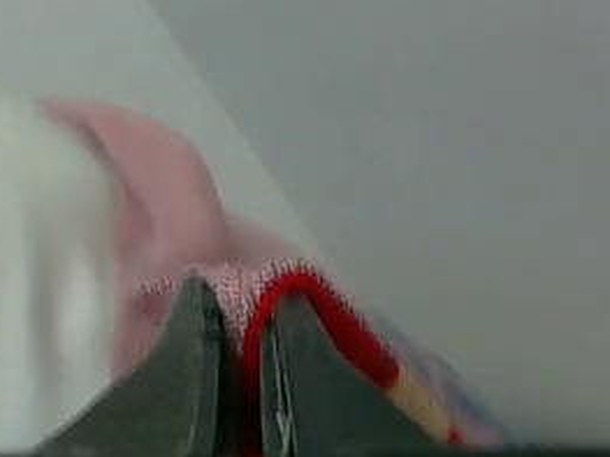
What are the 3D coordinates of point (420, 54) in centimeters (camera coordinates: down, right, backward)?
(-14.1, 9.3, -73.6)

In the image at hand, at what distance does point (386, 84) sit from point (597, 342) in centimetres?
29.1

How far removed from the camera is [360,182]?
0.906 meters

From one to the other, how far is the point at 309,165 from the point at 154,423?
865 millimetres

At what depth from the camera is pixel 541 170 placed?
28.74 inches

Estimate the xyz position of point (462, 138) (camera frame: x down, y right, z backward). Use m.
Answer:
(-0.076, 0.131, -0.766)

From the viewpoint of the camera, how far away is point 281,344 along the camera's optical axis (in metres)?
0.111

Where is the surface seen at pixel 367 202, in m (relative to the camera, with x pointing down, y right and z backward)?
(-0.027, 0.062, -0.920)

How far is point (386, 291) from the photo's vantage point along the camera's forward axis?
100.3 cm

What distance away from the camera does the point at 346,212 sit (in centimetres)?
95.8

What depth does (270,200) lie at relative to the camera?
102.8 centimetres

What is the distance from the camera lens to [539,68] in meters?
0.666

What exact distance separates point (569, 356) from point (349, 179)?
264mm

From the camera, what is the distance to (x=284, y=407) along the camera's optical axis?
0.306 ft

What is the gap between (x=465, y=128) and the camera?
75.7 centimetres
